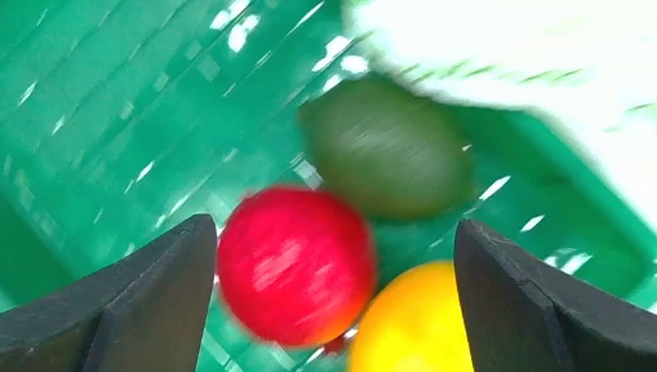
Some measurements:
Q: camera to the tray at (98, 69) distance pls
A: approximately 32.3 cm
Q: Which of these is closer to the viewer: the red fruit at (297, 266) or the spot at pixel (216, 322)?
A: the red fruit at (297, 266)
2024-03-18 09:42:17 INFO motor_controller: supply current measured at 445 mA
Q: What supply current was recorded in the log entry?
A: The recorded supply current was 445 mA.
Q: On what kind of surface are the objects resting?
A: The objects are resting on a glossy green surface that resembles the inside of a container.
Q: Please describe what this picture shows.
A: The picture shows a red, a dark green and a yellow fruit-like object in a green container, with a pale item at the upper right and two dark gripper fingers at the lower edge.
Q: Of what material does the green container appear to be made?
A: Shiny plastic
